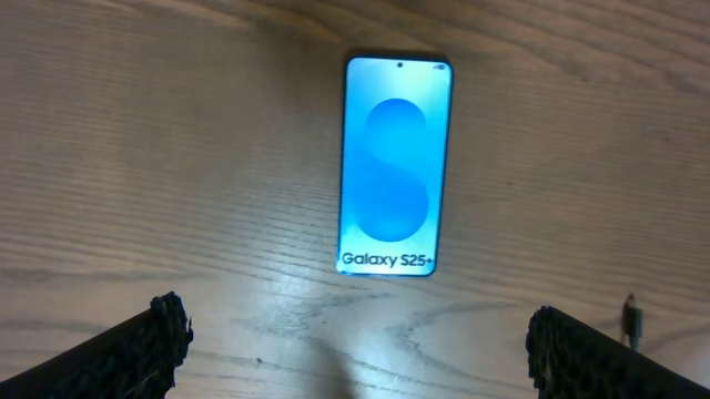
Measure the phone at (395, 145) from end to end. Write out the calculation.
Actual size ≈ 15.5 cm
Endpoints: (390, 274), (400, 55)
Size in pixels = √((400 − 390)² + (274 − 55)²) = 219 px
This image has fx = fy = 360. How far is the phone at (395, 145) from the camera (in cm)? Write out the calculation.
Distance from the camera = focal length × actual size / size in pixels = 360 × 15.5 / 219 = 25.5 cm
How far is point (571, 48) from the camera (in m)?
0.26
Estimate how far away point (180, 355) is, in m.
0.10
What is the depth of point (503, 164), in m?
0.27
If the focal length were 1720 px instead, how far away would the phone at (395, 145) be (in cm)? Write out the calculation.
Distance from the camera = focal length × actual size / size in pixels = 1720 × 15.5 / 219 = 121.7 cm
